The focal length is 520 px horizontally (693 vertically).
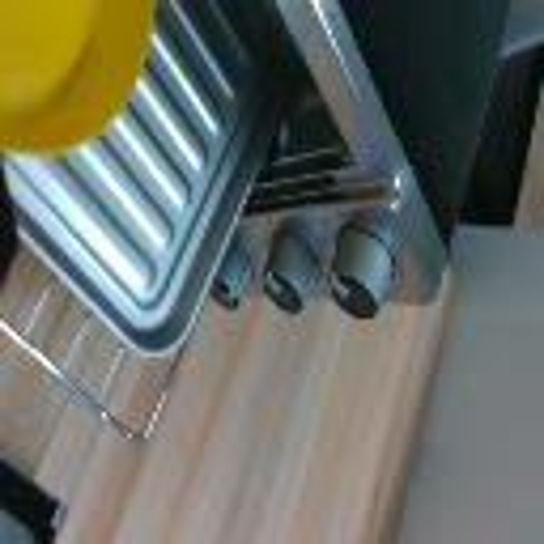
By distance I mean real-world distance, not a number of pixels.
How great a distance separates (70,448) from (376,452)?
343 mm

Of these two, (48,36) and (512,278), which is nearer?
(48,36)

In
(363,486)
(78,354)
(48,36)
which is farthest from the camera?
(363,486)

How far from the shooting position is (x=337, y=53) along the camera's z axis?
0.249 meters

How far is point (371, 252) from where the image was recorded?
0.299 m

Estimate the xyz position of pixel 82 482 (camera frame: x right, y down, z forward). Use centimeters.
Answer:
(-13.3, 11.2, 37.2)

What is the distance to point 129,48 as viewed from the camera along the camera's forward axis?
0.258 meters

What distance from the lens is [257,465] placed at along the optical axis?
478 millimetres

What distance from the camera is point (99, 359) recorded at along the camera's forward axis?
384mm

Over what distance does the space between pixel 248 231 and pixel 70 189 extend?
0.420 ft

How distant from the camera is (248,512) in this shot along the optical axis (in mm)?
469

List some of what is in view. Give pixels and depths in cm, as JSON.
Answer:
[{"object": "yellow dish", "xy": [65, 70], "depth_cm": 26.3}]

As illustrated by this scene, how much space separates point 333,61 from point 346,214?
0.076 metres

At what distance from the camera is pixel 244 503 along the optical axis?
46.7 cm

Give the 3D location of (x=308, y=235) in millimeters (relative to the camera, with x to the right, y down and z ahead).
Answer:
(23, -17, 333)

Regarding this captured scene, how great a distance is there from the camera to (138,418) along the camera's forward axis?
0.403 metres

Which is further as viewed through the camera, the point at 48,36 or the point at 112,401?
the point at 112,401

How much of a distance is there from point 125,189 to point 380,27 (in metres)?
0.151
